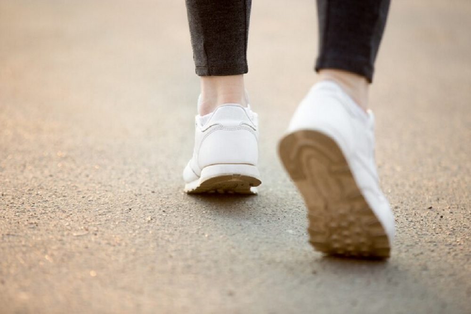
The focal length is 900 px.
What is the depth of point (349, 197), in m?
1.139
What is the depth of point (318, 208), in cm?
115.9
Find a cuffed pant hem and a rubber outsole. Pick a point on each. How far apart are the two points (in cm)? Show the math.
Cuffed pant hem: pixel (346, 66), depth ~ 114.6 cm
Rubber outsole: pixel (332, 197), depth ~ 114.4 cm
Offset across the image ~ 16.8 cm
Depth offset = 114.6 - 114.4 = 0.2 cm
Straight-line distance = sqrt(offset across the image**2 + depth offset**2) = sqrt(16.8**2 + 0.2**2) = 16.8 cm
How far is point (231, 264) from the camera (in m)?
1.205
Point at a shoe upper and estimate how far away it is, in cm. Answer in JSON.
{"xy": [348, 139], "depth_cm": 112.7}
